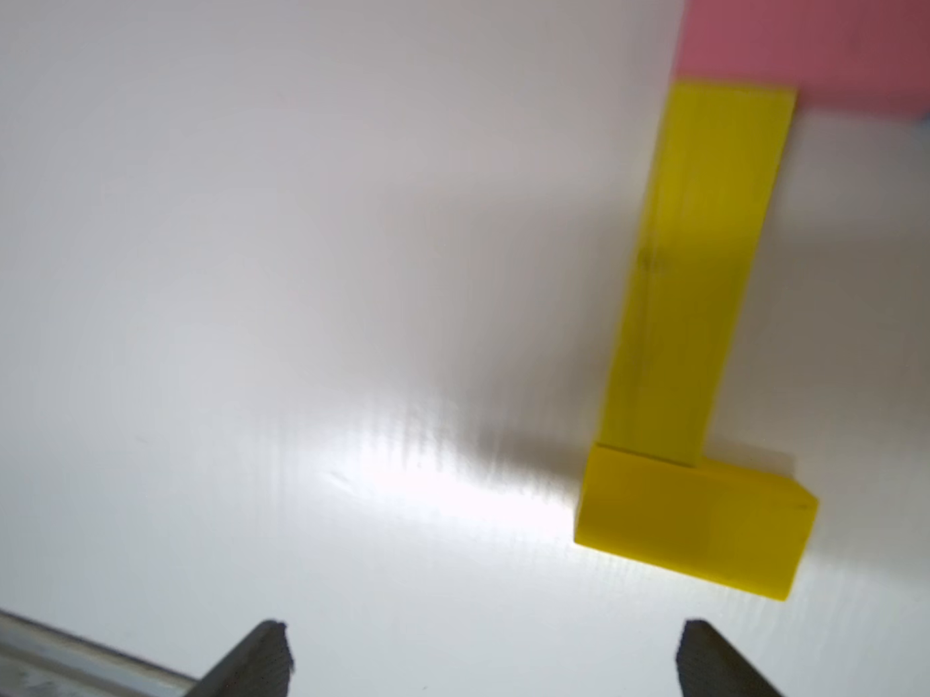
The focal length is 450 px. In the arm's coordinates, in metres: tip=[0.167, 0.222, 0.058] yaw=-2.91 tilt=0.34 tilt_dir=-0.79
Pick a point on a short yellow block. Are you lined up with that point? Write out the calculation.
Short yellow block: at (719, 522)
Spot straight below the gripper: (507, 533)
Error right in the image ≈ 0.060 m
Error up in the image ≈ 0.014 m
Image right, in the arm's axes = (cos(yaw), sin(yaw)) = (cos(-2.91), sin(-2.91)) = (-0.973, -0.230)
Image up, in the arm's axes = (-sin(yaw), cos(yaw)) = (0.230, -0.973)
Move = error right × image right + error up × image up = 0.060 × (-0.973, -0.230) + 0.014 × (0.230, -0.973) = (-0.055, -0.027) m
Target = tip + move = (0.167, 0.222) + (-0.055, -0.027) = (0.112, 0.195) m
Length of the move = √((-0.055)² + (-0.027)²) = 0.061 m
Lined up (within 0.02 m)? 0.061 ≥ 0.02, so no
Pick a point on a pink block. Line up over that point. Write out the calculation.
Pink block: at (880, 57)
Spot straight below the gripper: (507, 533)
Error right in the image ≈ 0.084 m
Error up in the image ≈ 0.119 m
Image right, in the arm's axes = (cos(yaw), sin(yaw)) = (cos(-2.91), sin(-2.91)) = (-0.973, -0.230)
Image up, in the arm's axes = (-sin(yaw), cos(yaw)) = (0.230, -0.973)
Move = error right × image right + error up × image up = 0.084 × (-0.973, -0.230) + 0.119 × (0.230, -0.973) = (-0.054, -0.135) m
Target = tip + move = (0.167, 0.222) + (-0.054, -0.135) = (0.113, 0.087) m
Length of the move = √((-0.054)² + (-0.135)²) = 0.145 m
Lined up already (within 0.02 m)? 0.145 ≥ 0.02, so no
